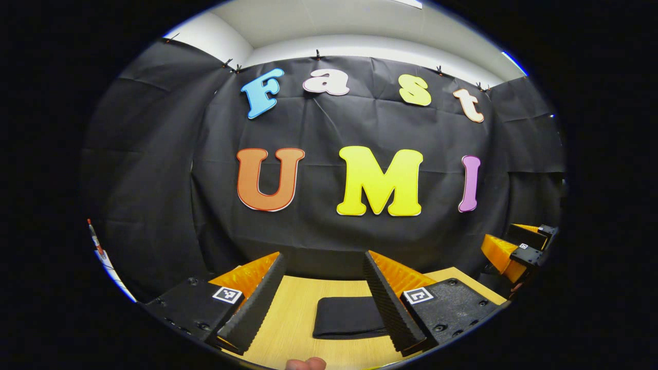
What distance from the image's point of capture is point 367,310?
0.39 meters

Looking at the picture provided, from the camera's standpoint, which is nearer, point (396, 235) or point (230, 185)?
point (396, 235)

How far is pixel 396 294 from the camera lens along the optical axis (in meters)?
0.07

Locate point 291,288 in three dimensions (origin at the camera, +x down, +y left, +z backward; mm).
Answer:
(442, 143, -526)

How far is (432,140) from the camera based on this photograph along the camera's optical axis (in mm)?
594

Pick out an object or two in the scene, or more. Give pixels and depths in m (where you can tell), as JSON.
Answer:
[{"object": "wooden table", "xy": [295, 308], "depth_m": 0.396}, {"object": "jeans", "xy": [347, 317]}]

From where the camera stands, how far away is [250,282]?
0.09 metres

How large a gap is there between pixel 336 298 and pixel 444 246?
55.4 centimetres

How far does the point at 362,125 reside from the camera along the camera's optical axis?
618 millimetres

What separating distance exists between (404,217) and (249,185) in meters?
0.67

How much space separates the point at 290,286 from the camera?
1.760 ft

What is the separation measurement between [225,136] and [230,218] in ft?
1.50

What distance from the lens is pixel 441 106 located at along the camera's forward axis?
596 mm

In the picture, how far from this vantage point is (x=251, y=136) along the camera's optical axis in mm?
670

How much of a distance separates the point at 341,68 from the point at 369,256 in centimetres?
94.0

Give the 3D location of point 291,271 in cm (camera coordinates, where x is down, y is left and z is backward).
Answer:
(41.6, 16.0, -63.3)

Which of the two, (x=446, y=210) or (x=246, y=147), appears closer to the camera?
(x=446, y=210)
